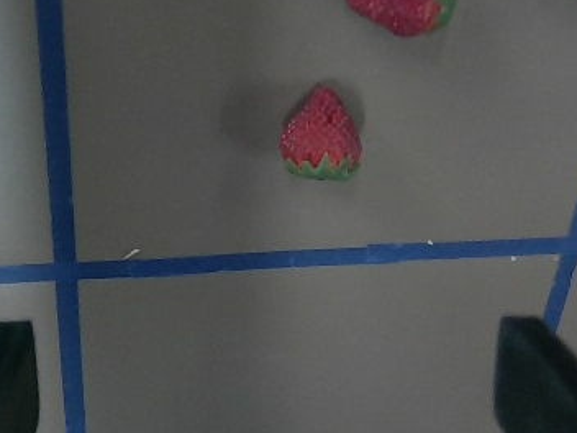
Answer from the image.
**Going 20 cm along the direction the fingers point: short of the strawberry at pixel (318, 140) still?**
No

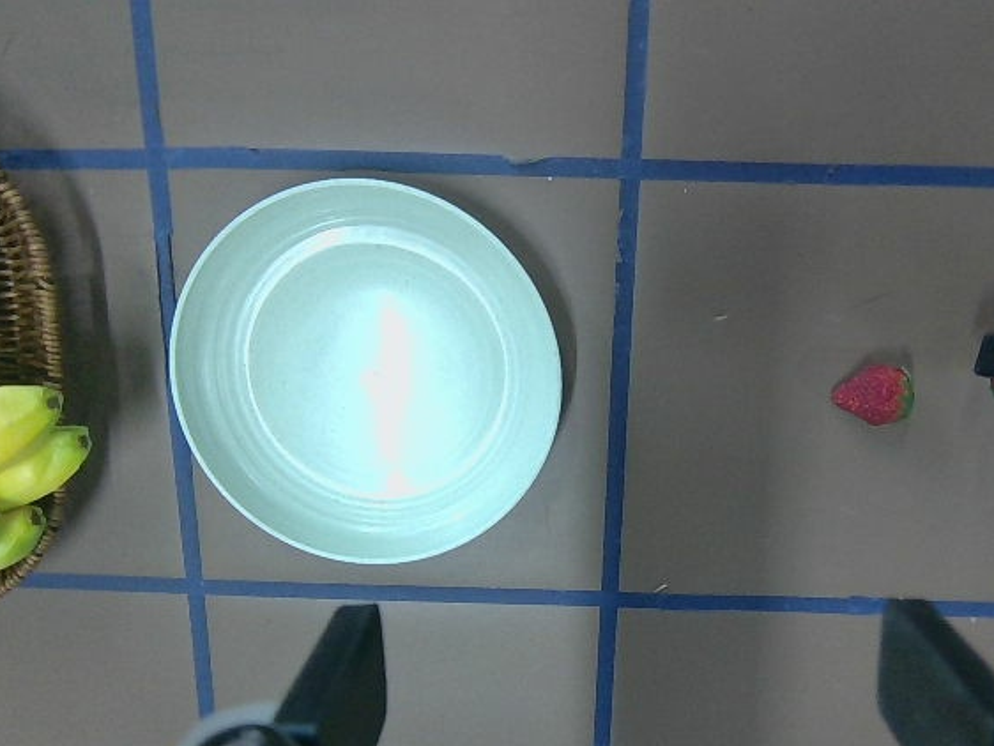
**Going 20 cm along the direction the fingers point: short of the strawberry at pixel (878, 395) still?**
Yes

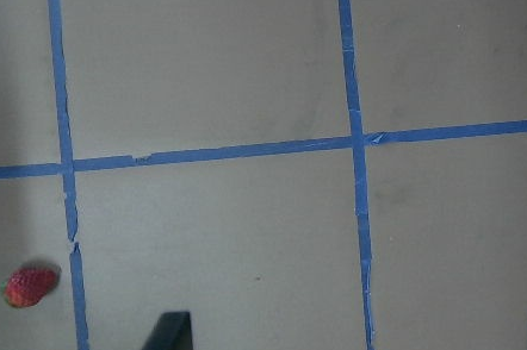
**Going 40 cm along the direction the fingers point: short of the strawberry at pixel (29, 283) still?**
No

